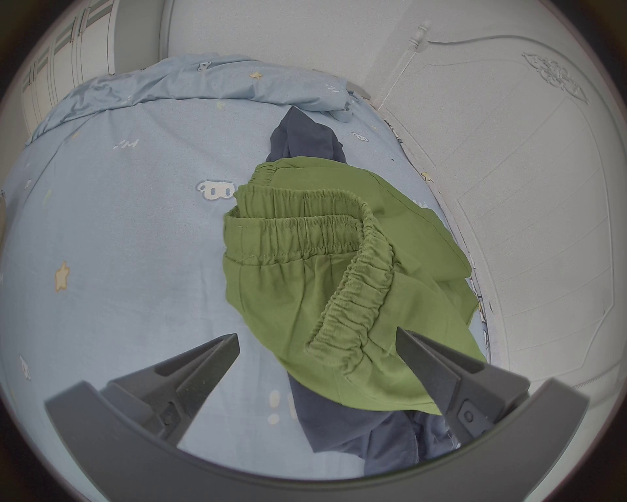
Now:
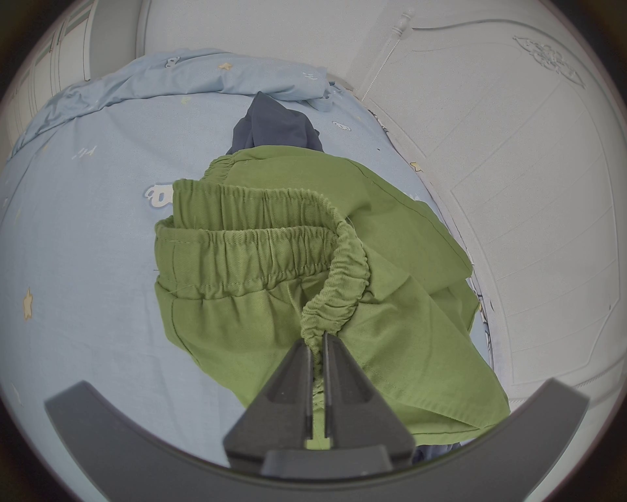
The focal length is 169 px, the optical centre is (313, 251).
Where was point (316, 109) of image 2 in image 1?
[338, 119]
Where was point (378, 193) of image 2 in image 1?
[391, 200]
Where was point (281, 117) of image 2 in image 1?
[311, 130]
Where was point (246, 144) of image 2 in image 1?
[283, 153]
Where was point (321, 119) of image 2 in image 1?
[342, 130]
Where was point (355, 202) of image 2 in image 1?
[372, 206]
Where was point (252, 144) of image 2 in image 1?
[288, 153]
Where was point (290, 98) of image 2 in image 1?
[314, 109]
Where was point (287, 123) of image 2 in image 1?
[317, 137]
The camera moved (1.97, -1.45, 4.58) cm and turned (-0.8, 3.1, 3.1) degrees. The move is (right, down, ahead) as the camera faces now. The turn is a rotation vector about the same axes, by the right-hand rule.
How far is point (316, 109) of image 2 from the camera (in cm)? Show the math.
Match in image 1: (338, 119)
Lens distortion: too large to triangulate
Estimated depth: about 37.2 cm
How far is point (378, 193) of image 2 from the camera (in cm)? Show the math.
Match in image 1: (391, 200)
Lens distortion: too large to triangulate
Estimated depth: about 19.0 cm
